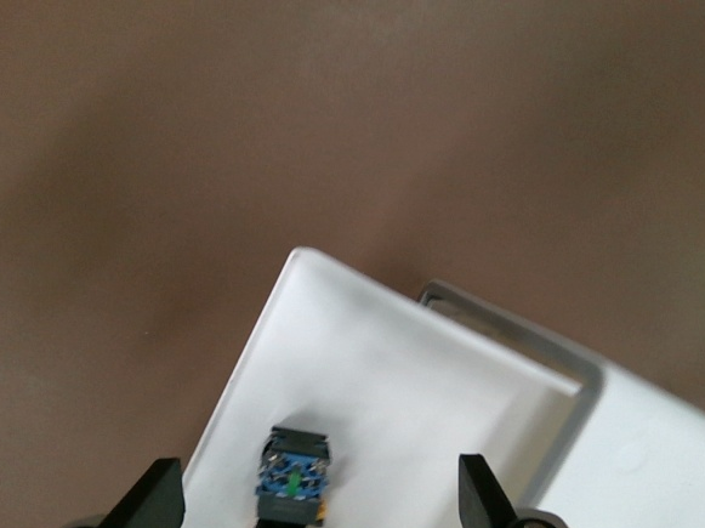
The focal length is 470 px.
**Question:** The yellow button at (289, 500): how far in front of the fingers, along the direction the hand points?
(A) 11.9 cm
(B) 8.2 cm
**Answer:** (B) 8.2 cm

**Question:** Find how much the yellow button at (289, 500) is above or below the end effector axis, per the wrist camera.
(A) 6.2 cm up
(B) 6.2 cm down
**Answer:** (B) 6.2 cm down

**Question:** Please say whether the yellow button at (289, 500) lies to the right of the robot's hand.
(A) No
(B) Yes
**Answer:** (A) No

